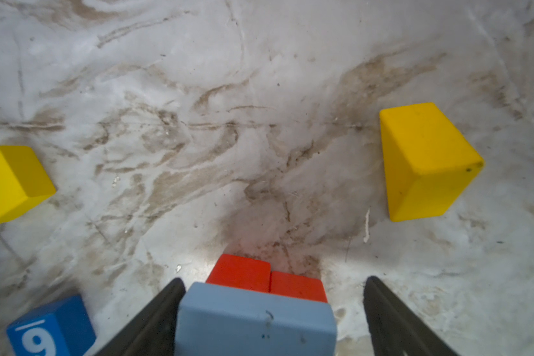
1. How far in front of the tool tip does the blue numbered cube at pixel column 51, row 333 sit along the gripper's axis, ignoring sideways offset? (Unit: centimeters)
~0.6 cm
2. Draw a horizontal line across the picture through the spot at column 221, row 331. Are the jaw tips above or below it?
Above
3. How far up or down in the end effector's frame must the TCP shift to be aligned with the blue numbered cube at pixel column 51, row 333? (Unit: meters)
Down 0.041 m
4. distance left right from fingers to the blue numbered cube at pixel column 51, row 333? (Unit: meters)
Left 0.120 m
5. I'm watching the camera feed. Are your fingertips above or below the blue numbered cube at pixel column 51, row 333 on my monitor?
Above
